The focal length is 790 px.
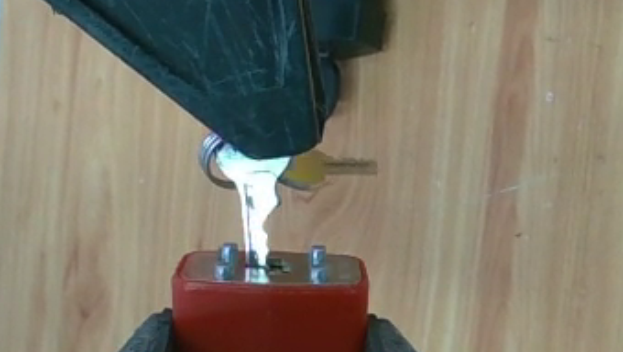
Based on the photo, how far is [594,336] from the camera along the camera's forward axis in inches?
11.05

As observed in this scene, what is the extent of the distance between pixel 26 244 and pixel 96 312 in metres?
0.101

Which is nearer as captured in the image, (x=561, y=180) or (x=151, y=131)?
(x=561, y=180)

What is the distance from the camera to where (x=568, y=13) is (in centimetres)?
29.8

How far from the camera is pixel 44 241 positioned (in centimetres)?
53.7

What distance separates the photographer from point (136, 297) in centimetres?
46.3

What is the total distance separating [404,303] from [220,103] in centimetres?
22.4

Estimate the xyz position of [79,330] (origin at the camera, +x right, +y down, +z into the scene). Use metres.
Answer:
(-0.150, 0.100, 0.502)

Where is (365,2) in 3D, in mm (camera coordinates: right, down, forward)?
(22, -71, 336)

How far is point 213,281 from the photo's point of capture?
5.08 inches

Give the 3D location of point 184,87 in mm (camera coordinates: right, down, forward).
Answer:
(-20, -14, 128)

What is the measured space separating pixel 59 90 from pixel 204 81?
43.8 cm

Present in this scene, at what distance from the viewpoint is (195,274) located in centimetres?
13.1

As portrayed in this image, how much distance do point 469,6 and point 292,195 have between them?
0.121m

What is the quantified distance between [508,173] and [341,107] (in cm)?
9.1

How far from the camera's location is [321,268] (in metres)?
0.133

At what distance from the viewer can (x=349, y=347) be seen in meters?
0.130

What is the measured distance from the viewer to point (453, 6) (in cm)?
33.2

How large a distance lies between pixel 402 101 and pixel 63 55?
0.936 feet
